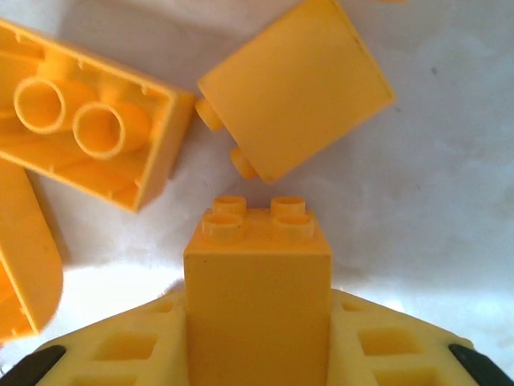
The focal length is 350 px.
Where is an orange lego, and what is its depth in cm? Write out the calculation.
Position in the image: (305, 82)
Endpoints: (229, 131), (362, 43)
Apparent size = sqrt((362 - 229)^2 + (131 - 43)^2) = 159 px
Actual size: about 3.7 cm
Distance = focal length * actual size / apparent size = 350 * 3.7 / 159 = 8.1 cm
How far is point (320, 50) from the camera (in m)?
0.081
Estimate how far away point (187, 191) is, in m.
0.108
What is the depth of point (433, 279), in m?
0.106
